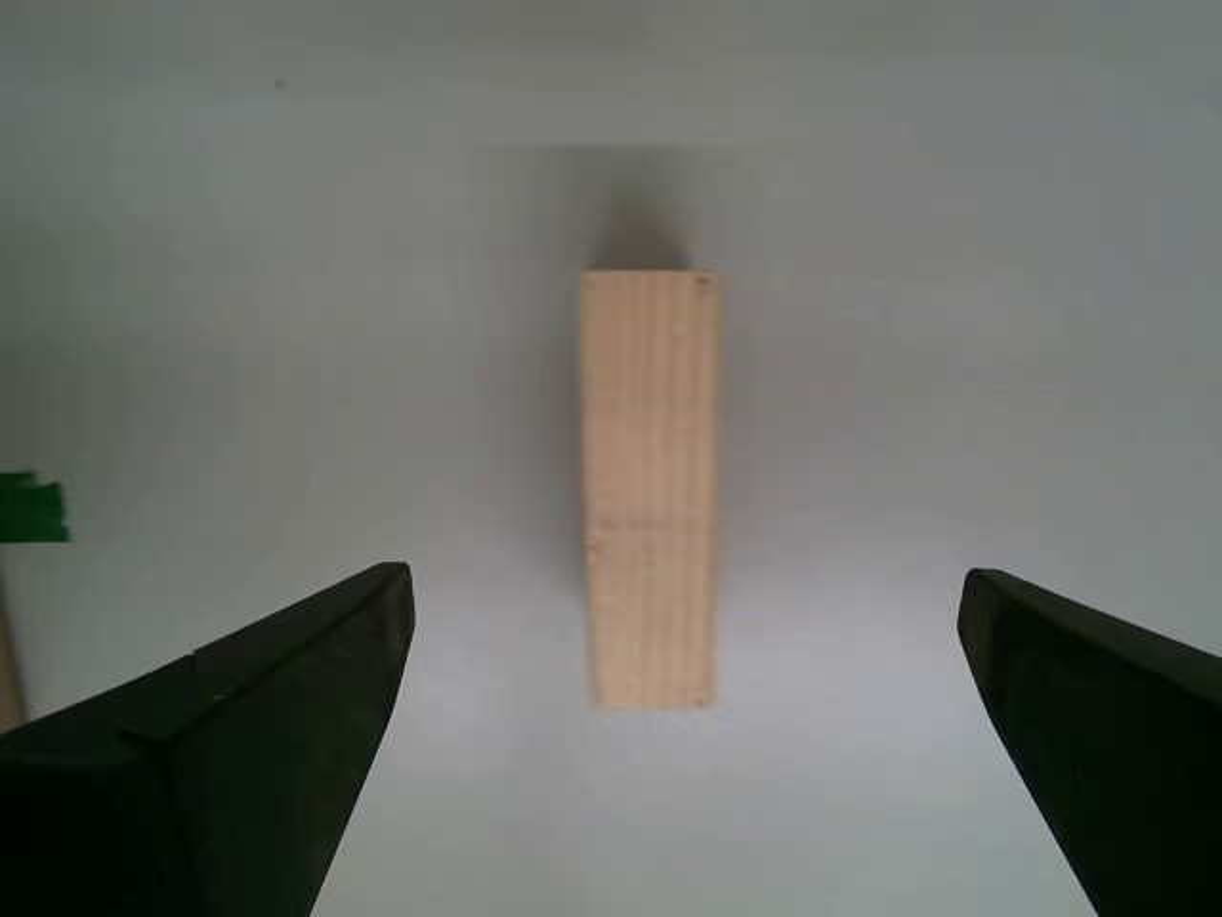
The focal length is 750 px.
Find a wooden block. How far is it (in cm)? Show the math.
Location: (652, 323)
Opposite edges: (650, 272), (650, 707)
Size in pixels = 707 − 272 = 435 px
Real size ≈ 12.2 cm
Distance = focal length × real size ÷ size in pixels = 750 × 12.2 ÷ 435 = 21.0 cm
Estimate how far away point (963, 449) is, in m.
0.266
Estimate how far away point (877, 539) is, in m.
0.274
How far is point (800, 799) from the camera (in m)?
0.303
